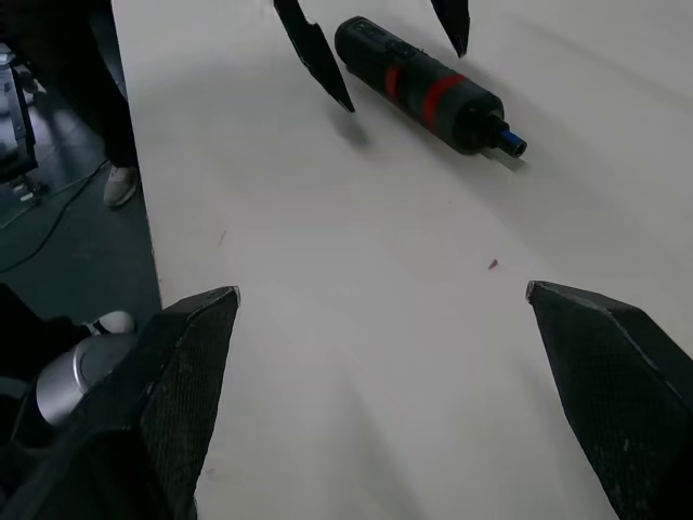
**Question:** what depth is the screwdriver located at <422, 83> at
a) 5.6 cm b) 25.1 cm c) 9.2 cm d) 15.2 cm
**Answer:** b

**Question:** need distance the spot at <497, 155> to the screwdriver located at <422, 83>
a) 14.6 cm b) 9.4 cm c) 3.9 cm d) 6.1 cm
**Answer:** d

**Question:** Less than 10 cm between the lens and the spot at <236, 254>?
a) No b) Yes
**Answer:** a

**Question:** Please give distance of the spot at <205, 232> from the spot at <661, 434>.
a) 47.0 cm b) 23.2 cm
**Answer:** b

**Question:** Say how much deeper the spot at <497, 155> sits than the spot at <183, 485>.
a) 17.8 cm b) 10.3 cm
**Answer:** a

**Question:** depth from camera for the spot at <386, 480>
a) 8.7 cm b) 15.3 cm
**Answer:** b

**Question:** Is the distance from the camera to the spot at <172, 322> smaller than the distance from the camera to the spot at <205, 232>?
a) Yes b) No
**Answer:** a

